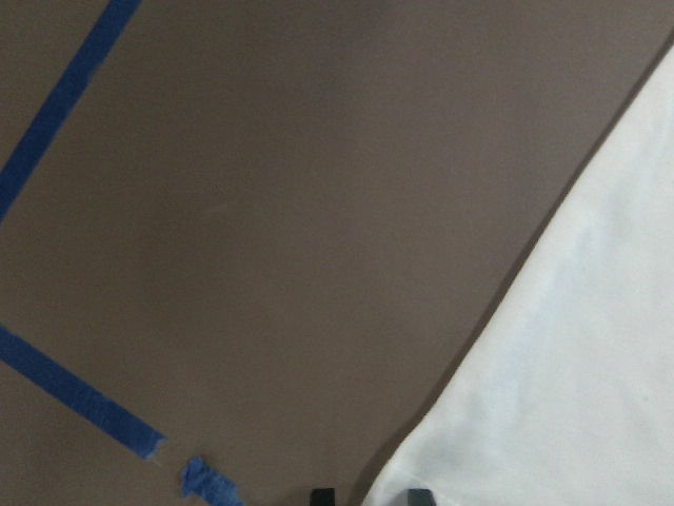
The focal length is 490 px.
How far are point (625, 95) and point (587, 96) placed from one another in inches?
0.48

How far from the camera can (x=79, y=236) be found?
0.169 m

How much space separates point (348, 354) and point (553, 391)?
6.6 cm

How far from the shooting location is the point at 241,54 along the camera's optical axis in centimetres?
16.8

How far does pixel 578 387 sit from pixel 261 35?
156 millimetres

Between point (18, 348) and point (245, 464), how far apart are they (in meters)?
0.088

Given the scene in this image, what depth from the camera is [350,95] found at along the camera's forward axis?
164mm

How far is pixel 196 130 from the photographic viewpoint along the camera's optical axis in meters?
0.168

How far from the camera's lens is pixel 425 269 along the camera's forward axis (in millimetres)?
160

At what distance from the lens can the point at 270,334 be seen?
0.534 ft

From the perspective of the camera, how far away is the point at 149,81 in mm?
170

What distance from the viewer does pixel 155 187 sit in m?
0.168

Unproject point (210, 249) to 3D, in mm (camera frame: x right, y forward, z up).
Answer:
(-43, 165, 2)

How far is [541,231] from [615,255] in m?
0.024

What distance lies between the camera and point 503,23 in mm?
161

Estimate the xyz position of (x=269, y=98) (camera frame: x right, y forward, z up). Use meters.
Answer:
(-0.023, 0.166, 0.053)

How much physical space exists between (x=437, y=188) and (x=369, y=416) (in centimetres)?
7.8

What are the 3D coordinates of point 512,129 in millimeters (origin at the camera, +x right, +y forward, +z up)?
(57, 160, 41)
